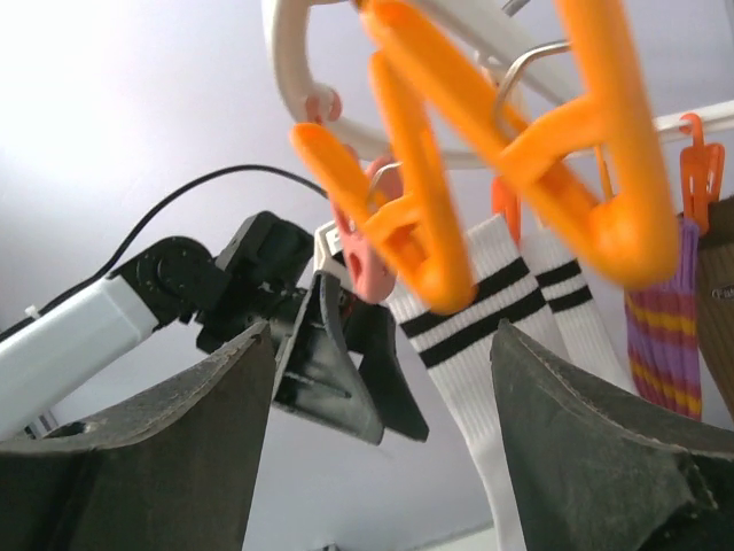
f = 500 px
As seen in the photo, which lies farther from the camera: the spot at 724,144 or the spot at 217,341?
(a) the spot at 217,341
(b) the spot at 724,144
(b) the spot at 724,144
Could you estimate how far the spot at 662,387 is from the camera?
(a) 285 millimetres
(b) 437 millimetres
(a) 285 millimetres
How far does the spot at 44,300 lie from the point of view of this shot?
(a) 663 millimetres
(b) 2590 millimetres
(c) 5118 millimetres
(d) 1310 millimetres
(a) 663 millimetres
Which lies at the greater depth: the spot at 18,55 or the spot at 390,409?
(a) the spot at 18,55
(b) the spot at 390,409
(a) the spot at 18,55
